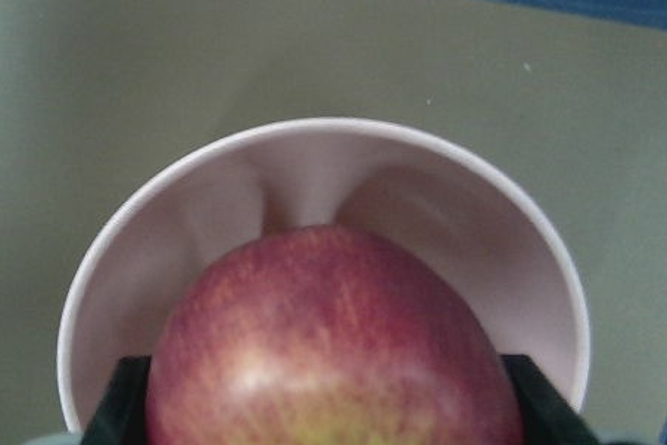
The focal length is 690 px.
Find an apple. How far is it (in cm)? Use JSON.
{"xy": [334, 426], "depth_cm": 10.8}
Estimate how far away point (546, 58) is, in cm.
18.8
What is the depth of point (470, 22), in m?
0.18
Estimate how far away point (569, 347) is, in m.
0.16
